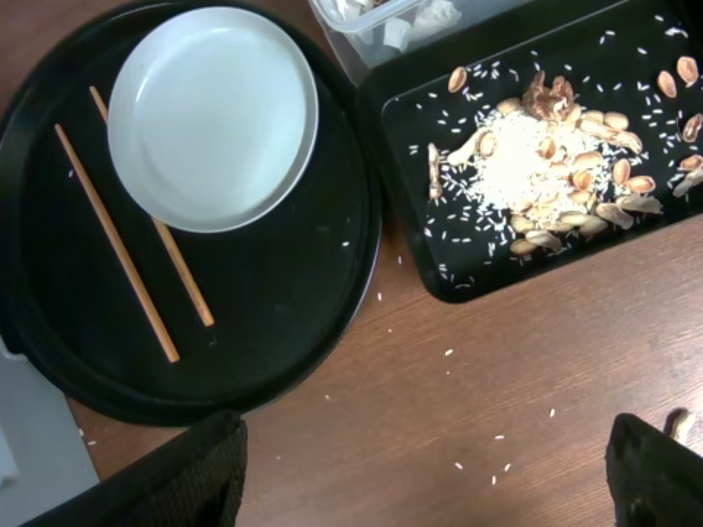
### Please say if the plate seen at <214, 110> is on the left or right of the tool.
Left

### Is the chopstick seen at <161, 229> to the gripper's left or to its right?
Left

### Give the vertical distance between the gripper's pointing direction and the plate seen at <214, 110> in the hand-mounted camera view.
Up by 21 mm

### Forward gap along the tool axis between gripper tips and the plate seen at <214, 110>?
About 353 mm

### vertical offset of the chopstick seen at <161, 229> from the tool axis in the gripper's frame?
Down by 72 mm

